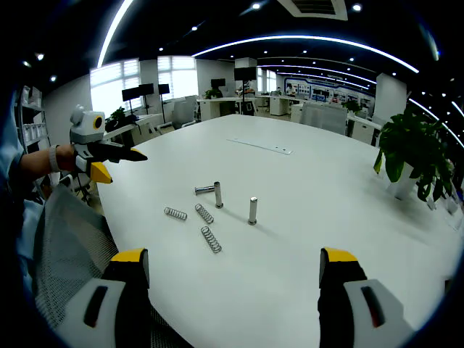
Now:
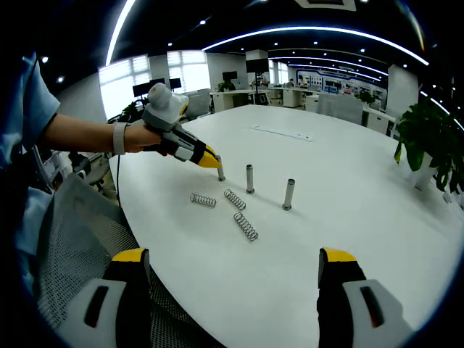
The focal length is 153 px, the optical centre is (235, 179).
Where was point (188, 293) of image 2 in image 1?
[159, 296]
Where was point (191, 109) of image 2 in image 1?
[177, 116]
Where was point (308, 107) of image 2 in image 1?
[293, 116]
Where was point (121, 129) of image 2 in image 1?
moved
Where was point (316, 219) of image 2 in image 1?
[281, 234]
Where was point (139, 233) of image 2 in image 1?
[120, 241]
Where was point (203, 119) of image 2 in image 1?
[187, 128]
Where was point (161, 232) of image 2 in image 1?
[138, 242]
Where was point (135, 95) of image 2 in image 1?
[124, 99]
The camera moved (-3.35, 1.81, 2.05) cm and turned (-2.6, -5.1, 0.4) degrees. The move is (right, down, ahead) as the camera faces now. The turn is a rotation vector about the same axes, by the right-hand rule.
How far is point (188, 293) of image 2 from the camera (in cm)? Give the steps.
Match in image 1: (159, 296)
Lens distortion: too large to triangulate
Estimated depth ≈ 15.1 cm
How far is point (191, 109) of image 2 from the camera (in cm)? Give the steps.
Match in image 1: (177, 116)
Lens distortion: too large to triangulate
Estimated depth ≈ 247.3 cm
